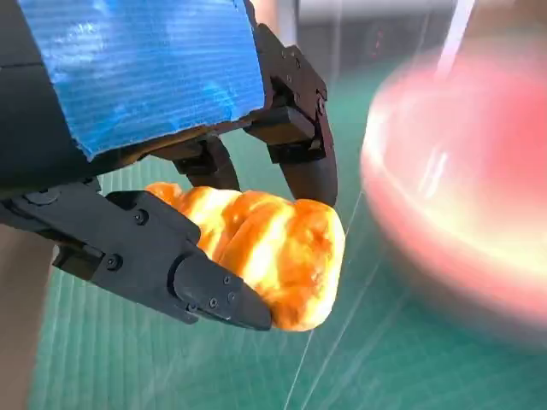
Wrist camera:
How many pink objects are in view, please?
There is one pink object.
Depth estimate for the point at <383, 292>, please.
0.230 m.
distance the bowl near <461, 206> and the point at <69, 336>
0.312 m.
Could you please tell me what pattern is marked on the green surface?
A grid of lines
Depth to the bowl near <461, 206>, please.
0.268 m.
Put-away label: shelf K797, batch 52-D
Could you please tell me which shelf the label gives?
Shelf K797
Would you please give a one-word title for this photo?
Grasping
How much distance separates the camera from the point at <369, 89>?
0.391 m.
